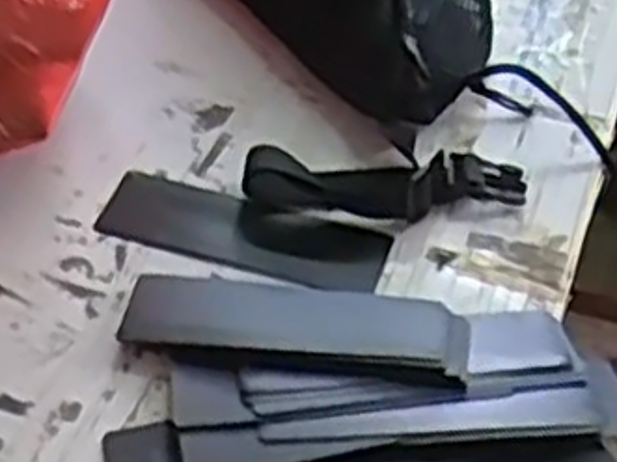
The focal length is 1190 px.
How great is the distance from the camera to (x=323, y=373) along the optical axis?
21.45 inches

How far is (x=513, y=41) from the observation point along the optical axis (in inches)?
29.14

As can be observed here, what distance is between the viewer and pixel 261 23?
2.369 feet

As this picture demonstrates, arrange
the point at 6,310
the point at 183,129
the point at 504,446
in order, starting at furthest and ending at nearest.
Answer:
the point at 183,129, the point at 6,310, the point at 504,446

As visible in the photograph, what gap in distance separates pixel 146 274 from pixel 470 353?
16.4cm

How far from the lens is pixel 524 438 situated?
1.720 ft

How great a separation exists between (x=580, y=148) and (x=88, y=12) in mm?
279

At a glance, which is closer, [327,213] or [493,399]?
[493,399]

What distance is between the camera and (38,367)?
561 mm

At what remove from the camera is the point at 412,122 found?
0.67 metres

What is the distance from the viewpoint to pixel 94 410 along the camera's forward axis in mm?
543

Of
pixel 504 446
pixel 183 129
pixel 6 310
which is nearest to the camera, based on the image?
pixel 504 446

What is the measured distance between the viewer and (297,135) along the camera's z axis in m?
0.67

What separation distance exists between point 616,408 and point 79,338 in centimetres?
24.8

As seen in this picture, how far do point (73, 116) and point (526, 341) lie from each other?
279 millimetres

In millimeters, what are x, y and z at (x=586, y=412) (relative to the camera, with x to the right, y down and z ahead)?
(121, 78, 529)

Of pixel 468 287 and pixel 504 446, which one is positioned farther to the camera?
pixel 468 287

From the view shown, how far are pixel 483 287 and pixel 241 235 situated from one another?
12.6 centimetres

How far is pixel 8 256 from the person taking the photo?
0.61 meters

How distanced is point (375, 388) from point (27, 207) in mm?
217

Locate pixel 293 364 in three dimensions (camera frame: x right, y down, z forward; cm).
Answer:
(-0.7, 6.0, 55.0)

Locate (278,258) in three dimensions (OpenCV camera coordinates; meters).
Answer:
(-0.015, 0.013, 0.605)
